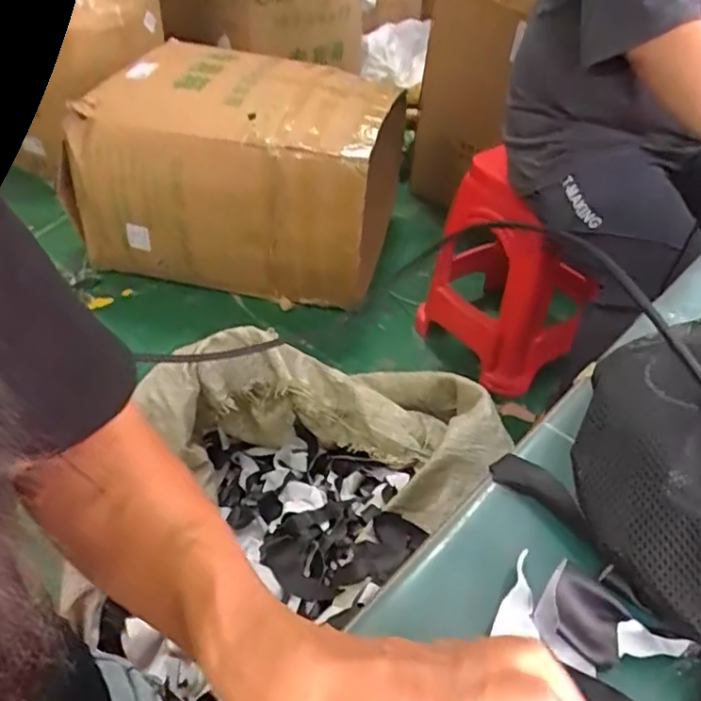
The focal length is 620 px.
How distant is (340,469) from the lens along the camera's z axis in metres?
0.941

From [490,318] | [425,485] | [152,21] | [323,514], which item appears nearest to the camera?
[425,485]

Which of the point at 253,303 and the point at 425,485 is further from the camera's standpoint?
the point at 253,303

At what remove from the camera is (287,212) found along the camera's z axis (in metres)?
1.660

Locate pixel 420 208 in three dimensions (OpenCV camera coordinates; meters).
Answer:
(0.282, -0.570, 2.512)

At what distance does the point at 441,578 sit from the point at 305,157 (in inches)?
53.28

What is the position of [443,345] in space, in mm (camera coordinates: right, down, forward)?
(254, -14, 1712)

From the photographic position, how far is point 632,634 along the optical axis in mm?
338

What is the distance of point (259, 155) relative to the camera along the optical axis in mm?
1542

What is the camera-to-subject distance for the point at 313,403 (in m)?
0.896

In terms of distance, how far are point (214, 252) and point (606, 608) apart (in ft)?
5.197

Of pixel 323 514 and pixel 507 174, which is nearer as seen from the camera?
pixel 323 514

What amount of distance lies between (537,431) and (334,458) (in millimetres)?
519

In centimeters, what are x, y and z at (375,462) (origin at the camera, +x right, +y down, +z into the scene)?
(3.6, 16.1, 89.9)

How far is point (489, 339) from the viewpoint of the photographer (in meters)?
1.643

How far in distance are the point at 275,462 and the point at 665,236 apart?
72.1 centimetres

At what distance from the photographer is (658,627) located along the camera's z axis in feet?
1.126

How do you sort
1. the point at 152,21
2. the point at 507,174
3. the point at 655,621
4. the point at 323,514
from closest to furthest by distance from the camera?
the point at 655,621 → the point at 323,514 → the point at 507,174 → the point at 152,21

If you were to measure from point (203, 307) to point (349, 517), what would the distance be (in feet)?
4.174

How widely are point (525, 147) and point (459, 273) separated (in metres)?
0.951

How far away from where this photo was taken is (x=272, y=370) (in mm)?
921

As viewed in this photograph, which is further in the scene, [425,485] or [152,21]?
[152,21]

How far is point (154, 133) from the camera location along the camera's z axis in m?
1.653
